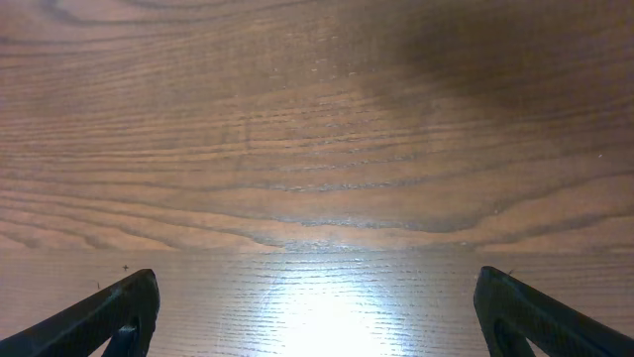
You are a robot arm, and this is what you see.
Pixel x=61, y=341 has a depth from the camera of 6.2 centimeters.
In this image, the depth of pixel x=497, y=164 is roughly 21.6 centimeters.
The distance from the camera to pixel x=62, y=30 is 32.0 centimeters.
The camera sees pixel x=409, y=147 at a depth of 23.2 centimeters.
Measured from the camera, pixel x=42, y=207 is 32.8 centimeters away.
